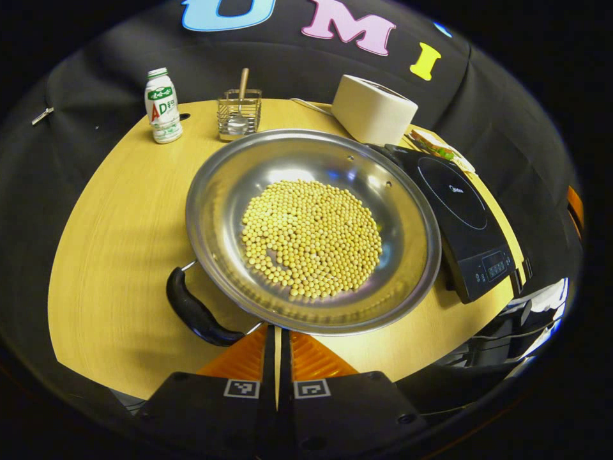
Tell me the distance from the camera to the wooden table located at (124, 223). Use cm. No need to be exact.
20 cm.
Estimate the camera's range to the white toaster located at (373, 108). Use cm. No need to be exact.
35 cm.
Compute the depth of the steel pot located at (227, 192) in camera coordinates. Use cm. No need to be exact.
21 cm.
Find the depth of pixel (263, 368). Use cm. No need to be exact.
8 cm.
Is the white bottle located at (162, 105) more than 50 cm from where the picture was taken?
Nope.
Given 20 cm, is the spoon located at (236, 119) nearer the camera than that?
Nope.
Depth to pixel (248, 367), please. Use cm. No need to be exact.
8 cm.
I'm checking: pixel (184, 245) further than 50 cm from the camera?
Nope.
